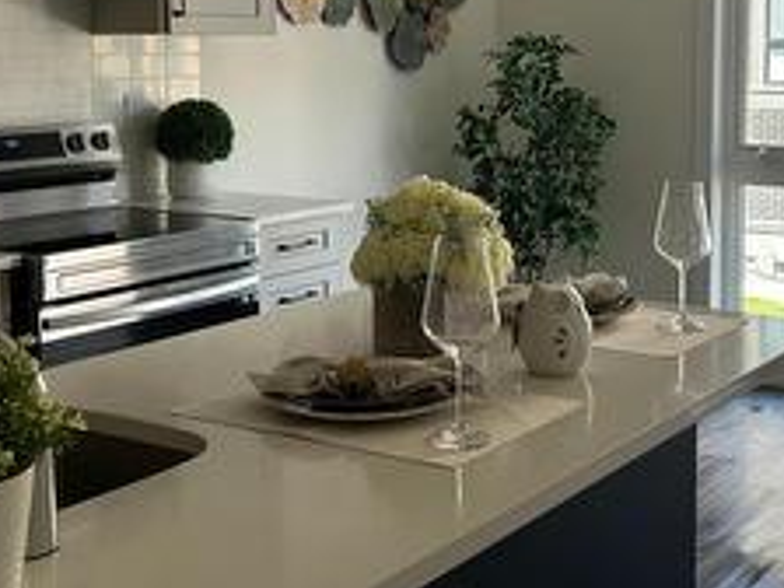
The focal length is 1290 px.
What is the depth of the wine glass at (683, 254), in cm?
220.3
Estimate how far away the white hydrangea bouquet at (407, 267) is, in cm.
199.3
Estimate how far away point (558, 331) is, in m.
2.00
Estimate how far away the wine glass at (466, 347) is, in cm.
159.0
